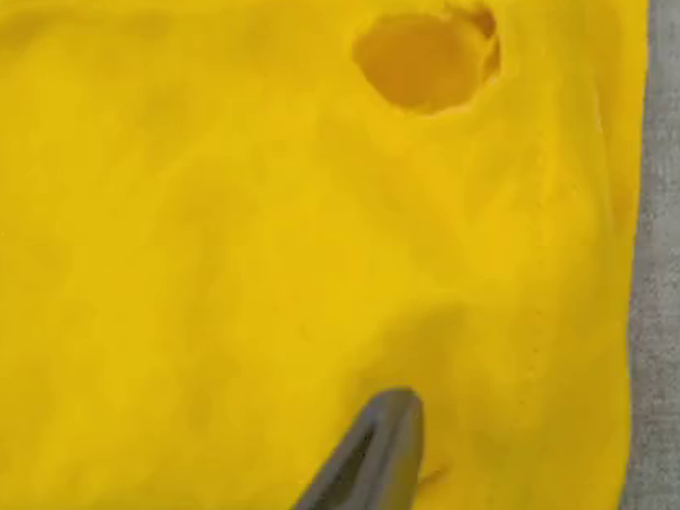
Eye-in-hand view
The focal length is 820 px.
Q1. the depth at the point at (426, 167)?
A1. approx. 11.8 cm

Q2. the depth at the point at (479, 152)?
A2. approx. 11.4 cm

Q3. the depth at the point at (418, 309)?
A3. approx. 11.4 cm

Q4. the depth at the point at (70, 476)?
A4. approx. 12.6 cm

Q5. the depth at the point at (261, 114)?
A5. approx. 12.9 cm

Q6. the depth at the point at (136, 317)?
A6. approx. 12.7 cm

